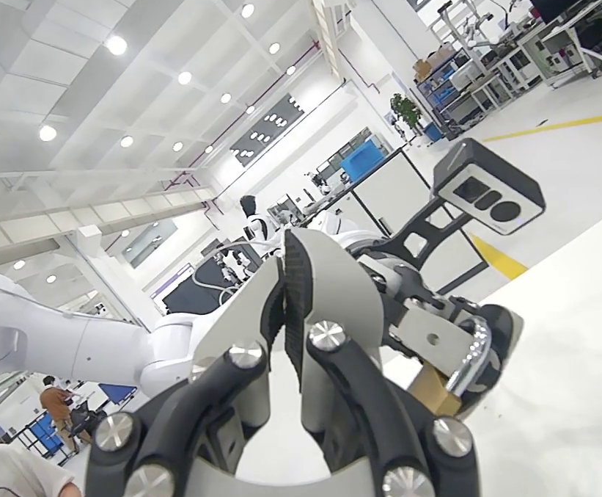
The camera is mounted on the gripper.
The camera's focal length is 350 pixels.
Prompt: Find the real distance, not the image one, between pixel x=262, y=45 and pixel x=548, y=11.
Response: They're about 159.8 in apart.

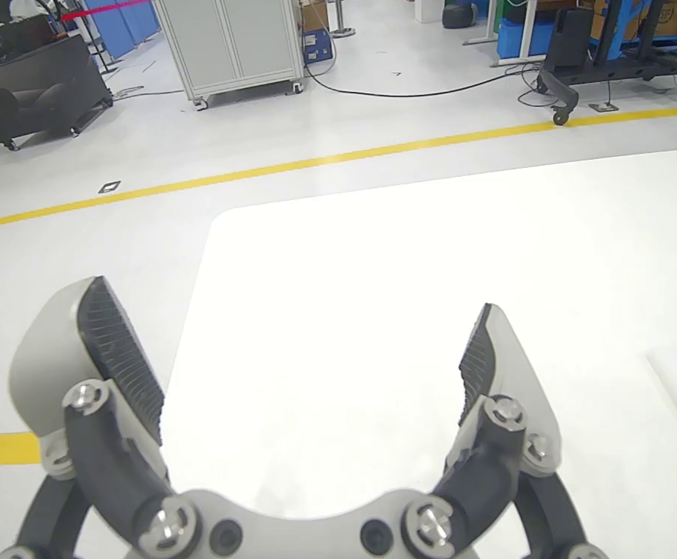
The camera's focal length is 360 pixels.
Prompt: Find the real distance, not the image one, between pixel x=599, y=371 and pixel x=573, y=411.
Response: They're about 1.7 in apart.

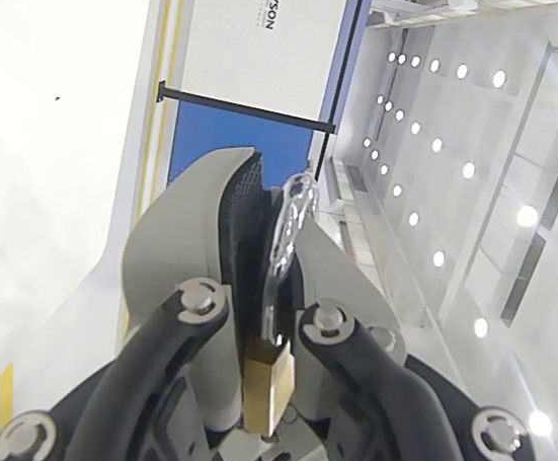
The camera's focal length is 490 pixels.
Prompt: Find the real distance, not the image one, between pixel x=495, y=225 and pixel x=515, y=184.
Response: They're about 35.3 in apart.

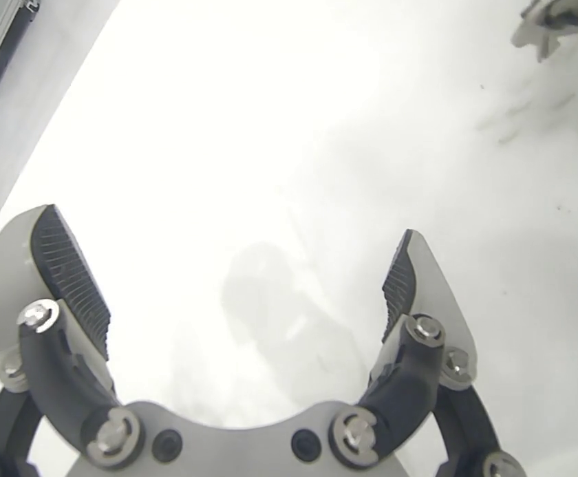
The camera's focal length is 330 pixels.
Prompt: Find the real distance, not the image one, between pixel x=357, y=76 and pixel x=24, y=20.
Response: They're about 133.5 in apart.

